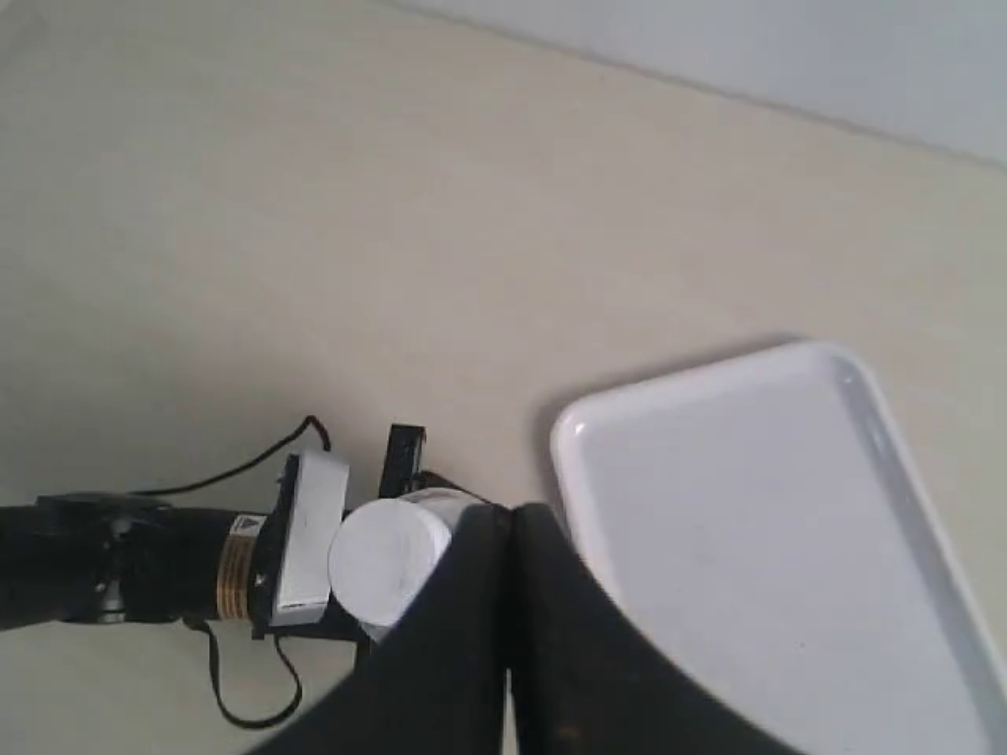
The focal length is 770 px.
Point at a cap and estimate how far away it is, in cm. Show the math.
Position in the image: (389, 562)
Edge pixels: (346, 609), (417, 503)
Span in pixels = √((417 - 346)² + (609 - 503)²) = 128 px
True span ≈ 4.3 cm
Depth = focal length × true span / span in pixels = 770 × 4.3 / 128 = 25.9 cm
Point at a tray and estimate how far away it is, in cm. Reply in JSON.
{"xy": [754, 535], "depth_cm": 45.3}
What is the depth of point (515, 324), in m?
0.527
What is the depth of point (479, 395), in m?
0.513
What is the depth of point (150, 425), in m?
0.549
